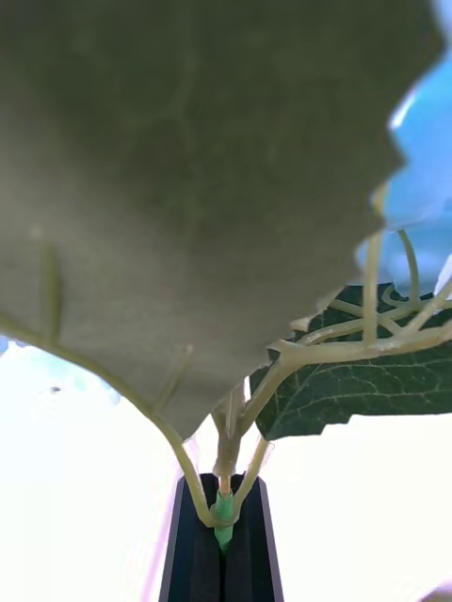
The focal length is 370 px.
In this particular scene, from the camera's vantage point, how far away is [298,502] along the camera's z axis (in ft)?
0.996

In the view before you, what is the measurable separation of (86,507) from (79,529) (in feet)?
0.059

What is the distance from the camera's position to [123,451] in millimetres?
321

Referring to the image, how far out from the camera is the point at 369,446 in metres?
0.306

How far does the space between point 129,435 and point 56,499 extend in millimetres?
85

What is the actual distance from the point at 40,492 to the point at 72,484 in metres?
0.029

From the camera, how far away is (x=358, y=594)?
287 millimetres

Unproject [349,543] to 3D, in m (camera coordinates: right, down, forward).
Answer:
(0.101, 0.195, 0.294)

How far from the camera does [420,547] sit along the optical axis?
0.946ft

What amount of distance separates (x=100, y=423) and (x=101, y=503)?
0.219ft

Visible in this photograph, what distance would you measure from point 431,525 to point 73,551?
0.294 m

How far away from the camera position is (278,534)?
0.301m

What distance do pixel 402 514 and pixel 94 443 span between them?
26.4 cm

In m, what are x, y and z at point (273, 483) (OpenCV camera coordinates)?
(0.041, 0.153, 0.308)

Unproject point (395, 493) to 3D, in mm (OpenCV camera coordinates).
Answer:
(140, 157, 297)

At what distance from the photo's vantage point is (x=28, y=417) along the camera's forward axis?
333mm

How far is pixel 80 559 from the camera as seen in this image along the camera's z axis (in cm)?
30.6

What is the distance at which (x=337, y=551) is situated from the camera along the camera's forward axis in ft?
0.964
